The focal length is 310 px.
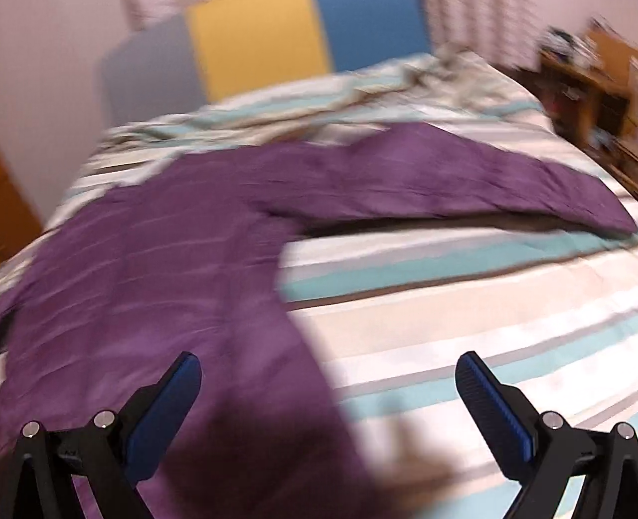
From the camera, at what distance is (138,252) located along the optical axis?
32.9 cm

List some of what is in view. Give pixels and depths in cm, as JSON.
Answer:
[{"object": "striped bedcover", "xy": [501, 314], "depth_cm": 23.3}, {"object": "jacket", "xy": [167, 295], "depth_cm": 26.1}]

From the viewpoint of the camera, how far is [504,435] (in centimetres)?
6.5

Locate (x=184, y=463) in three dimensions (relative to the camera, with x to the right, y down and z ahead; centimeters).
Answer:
(-8.8, 13.1, 15.4)

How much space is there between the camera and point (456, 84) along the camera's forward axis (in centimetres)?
74.4

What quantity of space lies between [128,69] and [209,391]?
111.9cm

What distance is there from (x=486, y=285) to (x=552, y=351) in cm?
8.9

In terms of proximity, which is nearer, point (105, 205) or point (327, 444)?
point (327, 444)

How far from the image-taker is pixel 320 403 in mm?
191

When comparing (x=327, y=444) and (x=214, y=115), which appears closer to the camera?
(x=327, y=444)

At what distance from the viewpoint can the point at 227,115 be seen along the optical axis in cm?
86.0

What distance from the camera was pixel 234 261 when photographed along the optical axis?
0.280m

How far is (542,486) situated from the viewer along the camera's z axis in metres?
0.037

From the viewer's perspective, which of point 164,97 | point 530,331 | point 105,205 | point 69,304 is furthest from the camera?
point 164,97

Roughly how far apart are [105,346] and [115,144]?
937 mm

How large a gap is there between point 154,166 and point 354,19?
0.800 meters

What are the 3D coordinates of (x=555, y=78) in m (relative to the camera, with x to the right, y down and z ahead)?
(1.138, -0.902, 0.975)

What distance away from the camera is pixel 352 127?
1.497ft
